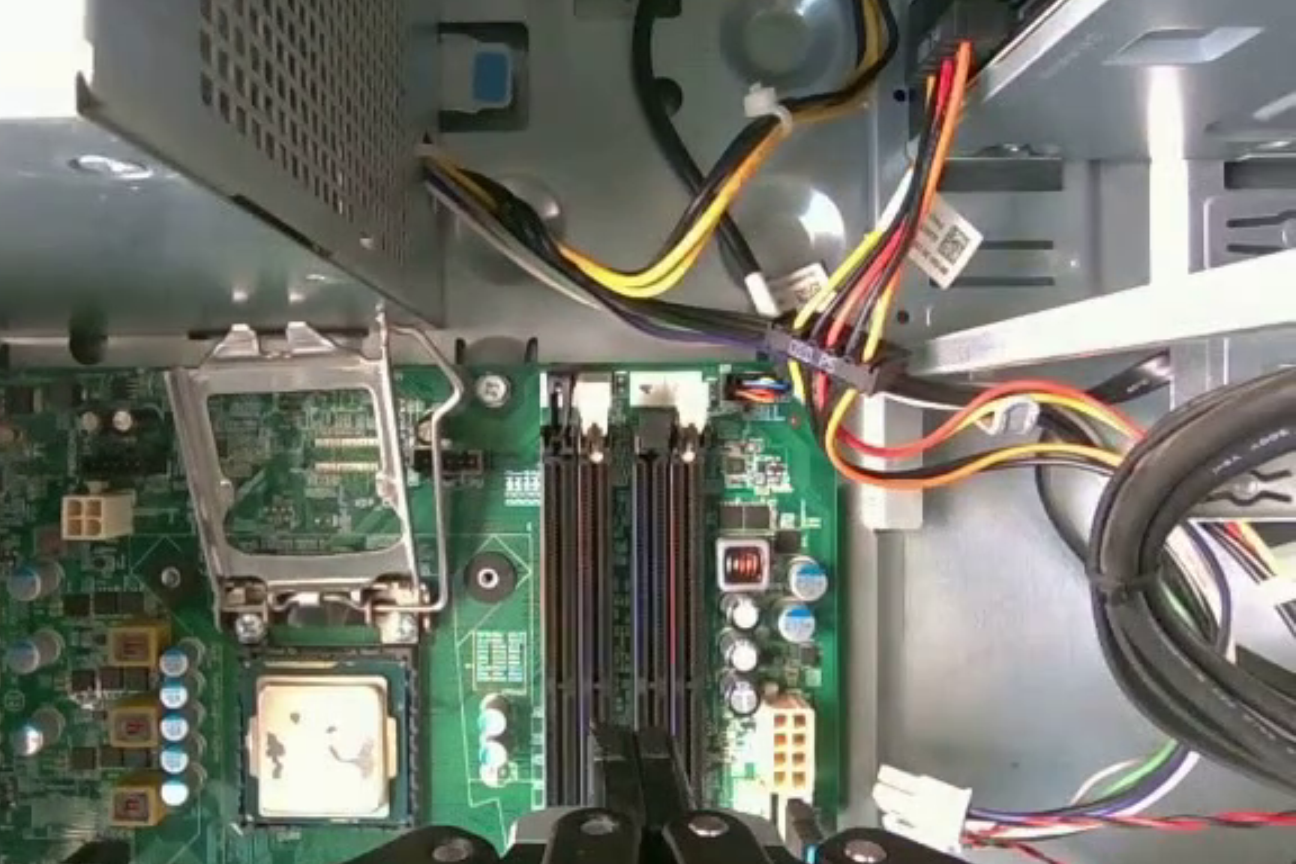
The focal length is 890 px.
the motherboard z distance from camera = 20.6 cm
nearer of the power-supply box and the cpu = the power-supply box
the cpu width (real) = 3.4 cm
